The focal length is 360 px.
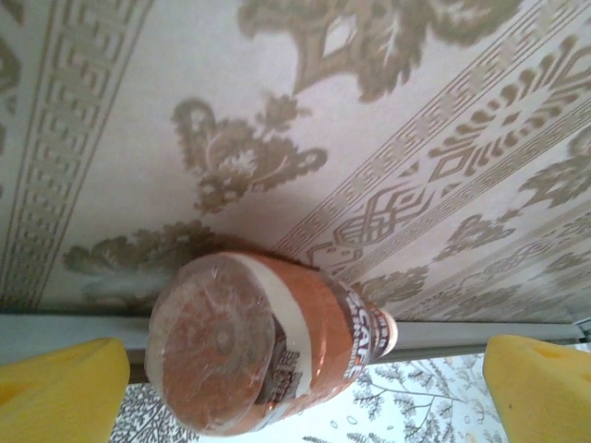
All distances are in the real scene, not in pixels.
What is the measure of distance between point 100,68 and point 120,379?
0.075m

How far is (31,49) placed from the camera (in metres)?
0.068

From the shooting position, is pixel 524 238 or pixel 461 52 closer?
pixel 461 52

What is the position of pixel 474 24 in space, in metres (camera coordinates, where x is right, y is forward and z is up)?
(0.042, 0.085, 0.047)

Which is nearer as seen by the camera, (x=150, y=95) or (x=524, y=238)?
(x=150, y=95)

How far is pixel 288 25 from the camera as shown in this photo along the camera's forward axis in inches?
2.98

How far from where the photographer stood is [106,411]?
0.086 meters

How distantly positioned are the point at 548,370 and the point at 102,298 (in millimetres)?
159

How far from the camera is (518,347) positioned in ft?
0.256

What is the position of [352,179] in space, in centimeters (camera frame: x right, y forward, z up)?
(1.9, 12.5, 1.5)

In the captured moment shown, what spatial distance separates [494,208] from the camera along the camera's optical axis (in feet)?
0.551

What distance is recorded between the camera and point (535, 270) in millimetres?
271

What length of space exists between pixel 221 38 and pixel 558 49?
9.0cm

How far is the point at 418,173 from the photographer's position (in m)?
0.132

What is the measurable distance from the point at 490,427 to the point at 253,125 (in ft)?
0.938

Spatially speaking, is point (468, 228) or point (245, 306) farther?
point (468, 228)

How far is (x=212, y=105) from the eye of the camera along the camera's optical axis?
8.8cm

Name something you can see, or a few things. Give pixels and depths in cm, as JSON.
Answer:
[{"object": "bottle", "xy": [249, 342], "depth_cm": 10.5}]
